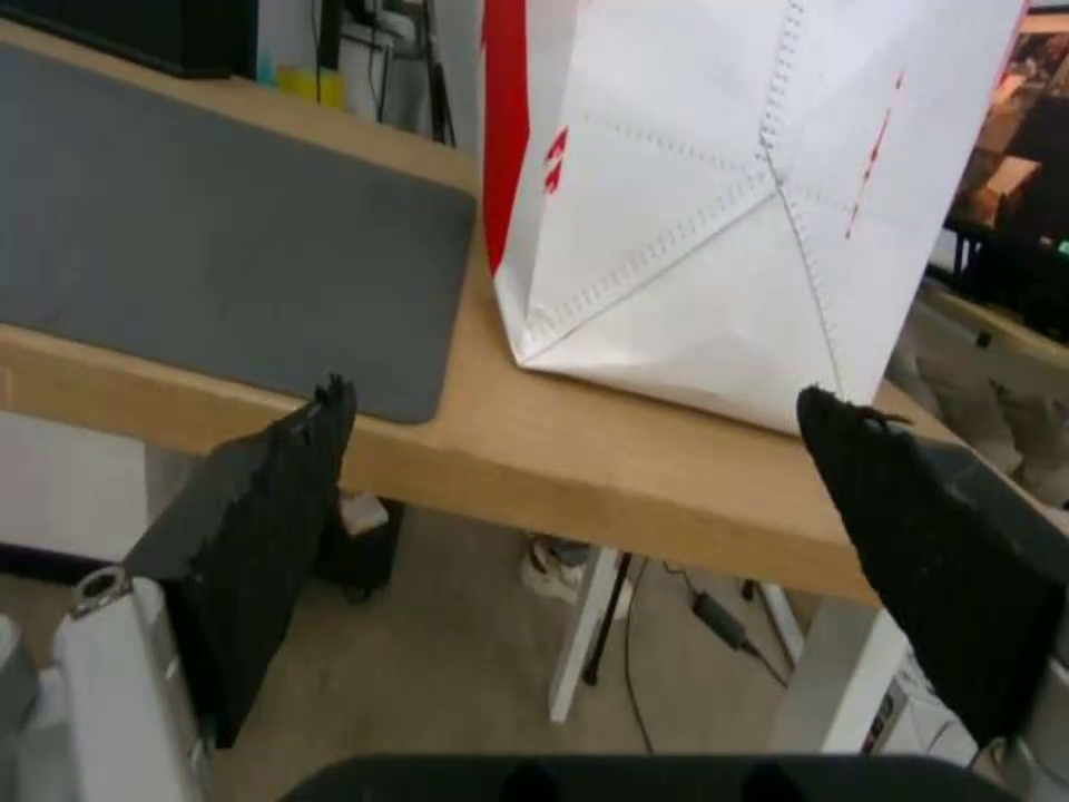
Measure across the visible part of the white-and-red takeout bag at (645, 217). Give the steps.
Real size ≈ 22.6 cm
Opposite edges: (483, 217), (944, 217)
Apparent size = 944 - 483 = 461 px
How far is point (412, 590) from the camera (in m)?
1.201
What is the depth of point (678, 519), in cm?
20.6
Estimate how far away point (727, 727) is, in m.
1.174
